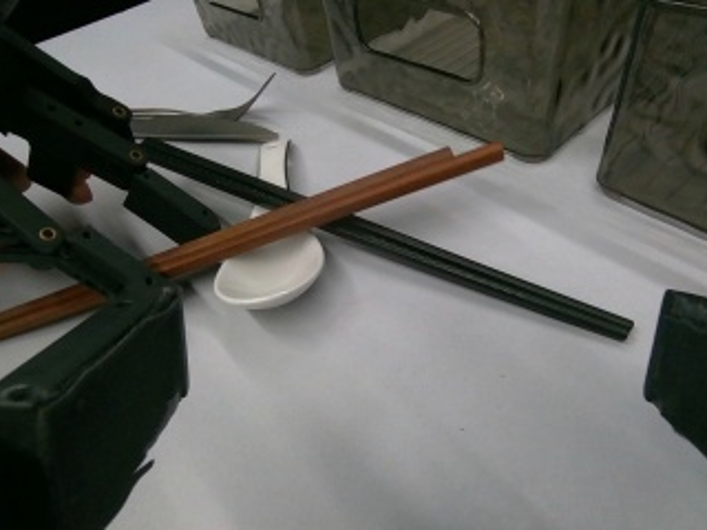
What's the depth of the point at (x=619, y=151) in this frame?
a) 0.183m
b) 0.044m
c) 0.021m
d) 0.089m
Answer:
a
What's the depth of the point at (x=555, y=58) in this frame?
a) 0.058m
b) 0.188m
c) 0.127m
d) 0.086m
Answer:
b
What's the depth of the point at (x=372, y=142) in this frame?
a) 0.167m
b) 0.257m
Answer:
b
